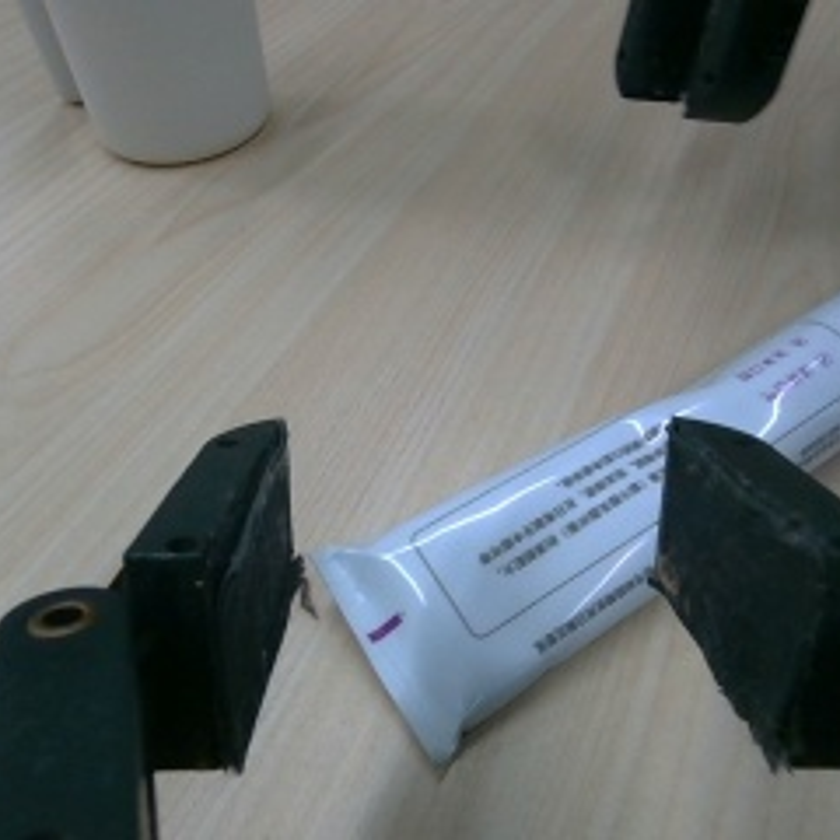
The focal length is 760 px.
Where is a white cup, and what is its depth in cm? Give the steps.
Location: (166, 61)
Edges: (75, 82), (267, 82)
Size in pixels = 267 - 75 = 192 px
Physical size ≈ 6.8 cm
Depth = focal length * physical size / size in pixels = 760 * 6.8 / 192 = 26.9 cm
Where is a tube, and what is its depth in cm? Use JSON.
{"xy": [481, 593], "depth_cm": 14.4}
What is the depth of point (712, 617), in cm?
9.0
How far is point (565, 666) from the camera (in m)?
0.147
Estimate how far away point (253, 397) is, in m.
0.200
